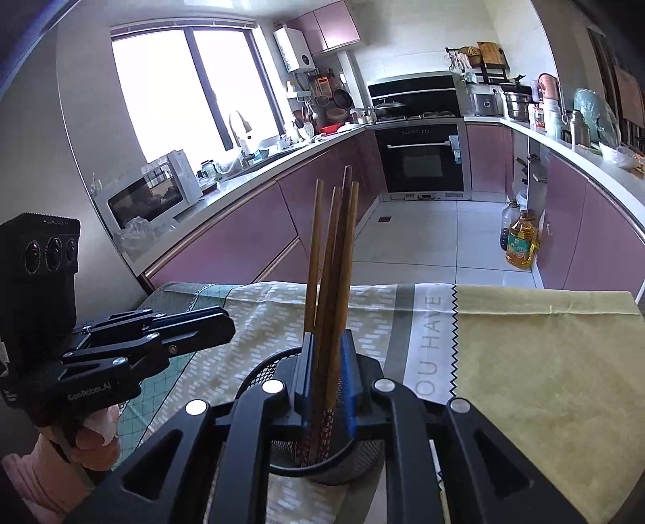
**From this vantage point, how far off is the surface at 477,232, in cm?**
153.8 centimetres

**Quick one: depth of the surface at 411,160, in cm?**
194.2 centimetres

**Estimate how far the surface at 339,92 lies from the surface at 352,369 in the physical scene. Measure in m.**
2.879 metres

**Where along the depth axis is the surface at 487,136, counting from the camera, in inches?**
56.9 inches

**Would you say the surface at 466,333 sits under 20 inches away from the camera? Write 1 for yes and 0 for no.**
1

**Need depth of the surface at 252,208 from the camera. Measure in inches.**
37.8 inches

